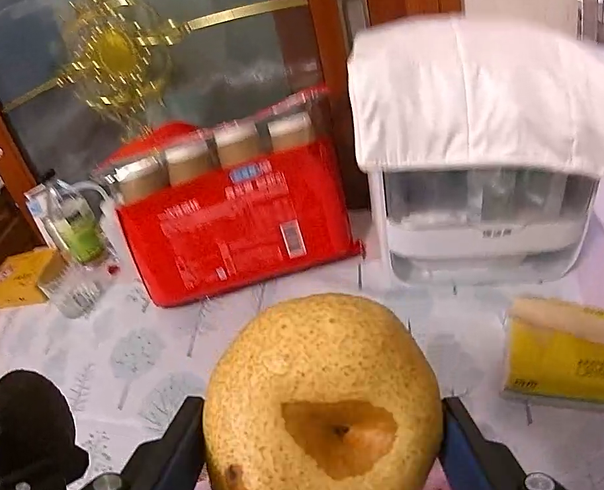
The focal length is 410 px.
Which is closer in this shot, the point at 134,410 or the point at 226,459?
the point at 226,459

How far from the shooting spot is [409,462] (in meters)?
0.087

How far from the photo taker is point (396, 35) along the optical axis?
331 millimetres

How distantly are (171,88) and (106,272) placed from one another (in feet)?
1.089

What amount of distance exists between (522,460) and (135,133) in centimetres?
70.4

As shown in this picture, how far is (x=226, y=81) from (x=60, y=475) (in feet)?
1.800

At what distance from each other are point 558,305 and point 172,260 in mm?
445

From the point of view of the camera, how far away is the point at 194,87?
57.1cm

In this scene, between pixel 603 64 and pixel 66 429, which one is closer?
pixel 66 429

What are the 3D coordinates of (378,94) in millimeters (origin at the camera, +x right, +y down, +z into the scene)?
(63, -128, 321)

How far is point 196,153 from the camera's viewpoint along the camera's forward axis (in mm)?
485

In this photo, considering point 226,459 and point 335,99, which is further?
point 335,99

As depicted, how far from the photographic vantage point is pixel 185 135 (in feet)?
1.636

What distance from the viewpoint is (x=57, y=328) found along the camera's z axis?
575 mm

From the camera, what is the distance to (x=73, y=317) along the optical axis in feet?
1.920

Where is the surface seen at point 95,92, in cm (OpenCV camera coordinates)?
(-34.1, -26.2, 57.7)

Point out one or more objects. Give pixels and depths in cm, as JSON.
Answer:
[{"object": "pear", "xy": [321, 417], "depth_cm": 9.3}]

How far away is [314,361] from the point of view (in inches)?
3.68
